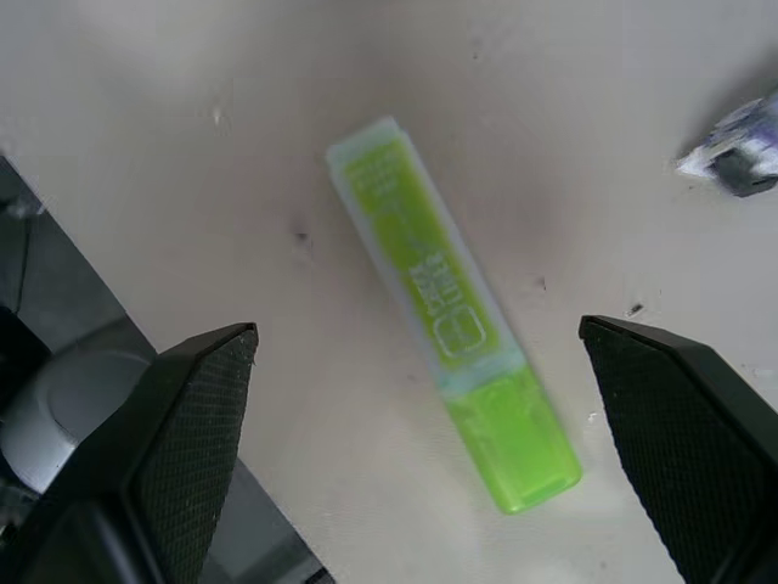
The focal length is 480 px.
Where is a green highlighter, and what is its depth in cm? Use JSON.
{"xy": [451, 312], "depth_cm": 13.5}
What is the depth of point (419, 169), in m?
0.139
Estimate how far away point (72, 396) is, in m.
0.280
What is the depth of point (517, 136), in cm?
13.8
